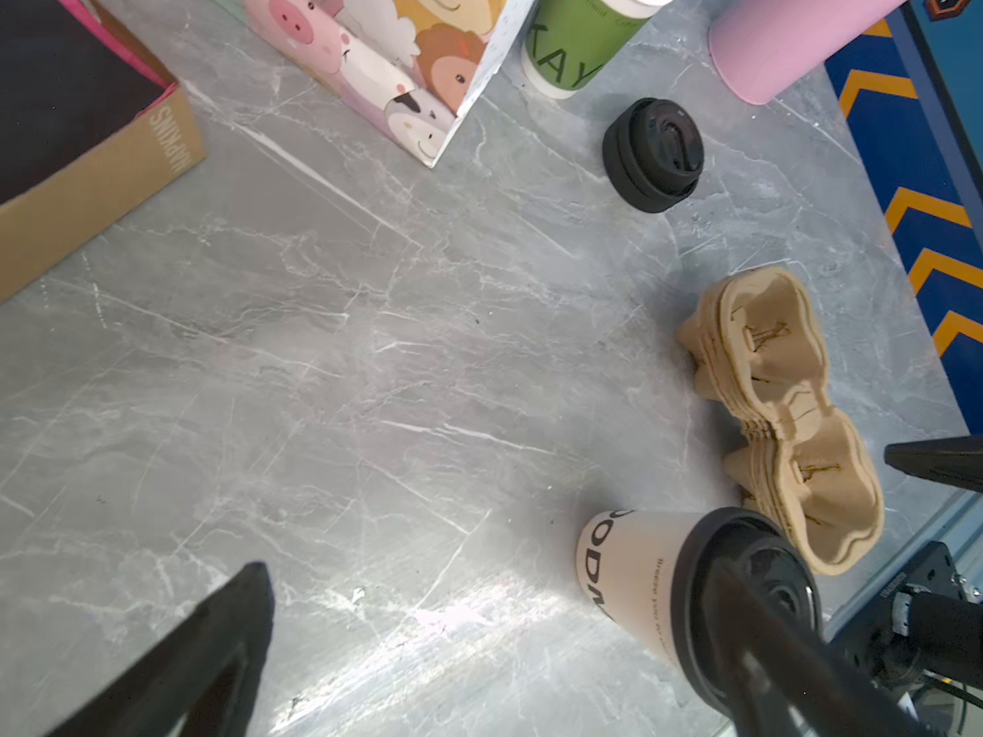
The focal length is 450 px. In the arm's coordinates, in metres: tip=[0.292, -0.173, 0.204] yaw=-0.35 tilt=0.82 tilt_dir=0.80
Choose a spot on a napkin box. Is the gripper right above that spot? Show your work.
Napkin box: pixel (31, 219)
Going straight down, the gripper lands at: (369, 506)
Error right in the picture ~ -0.158 m
Error up in the picture ~ 0.122 m
Picture right, in the arm's axes = (cos(yaw), sin(yaw)) = (cos(-0.35), sin(-0.35)) = (0.939, -0.343)
Picture up, in the arm's axes = (-sin(yaw), cos(yaw)) = (0.343, 0.939)
Move = error right * picture right + error up * picture up = -0.158 * (0.939, -0.343) + 0.122 * (0.343, 0.939) = (-0.107, 0.169) m
New position = tip + move = (0.292, -0.173) + (-0.107, 0.169) = (0.185, -0.004) m
Length of the move = sqrt((-0.107)**2 + 0.169**2) = 0.200 m
Lined up (within 0.02 m)? 0.200 >= 0.02, so no
